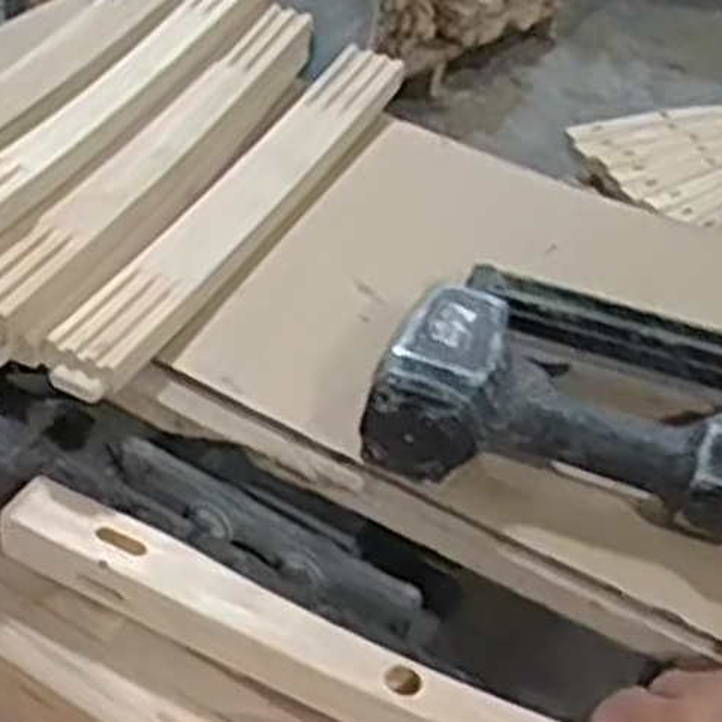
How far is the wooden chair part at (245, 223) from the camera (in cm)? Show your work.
Opposite edges: (57, 388), (399, 62)
True size ≈ 29.3 cm
Apparent size = √((399 - 57)² + (388 - 62)²) = 472 px
Focal length ≈ 1190 px
Distance from the camera = focal length × true size / apparent size = 1190 × 29.3 / 472 = 73.9 cm
